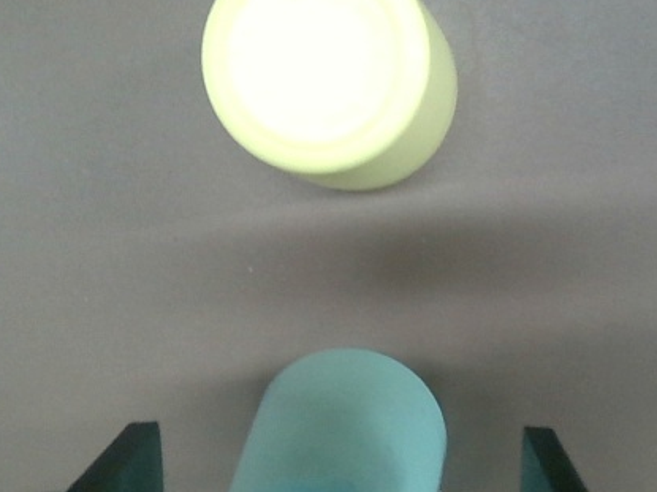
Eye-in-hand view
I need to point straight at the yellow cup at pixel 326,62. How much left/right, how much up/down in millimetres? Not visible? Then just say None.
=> 4 mm to the left; 99 mm up.
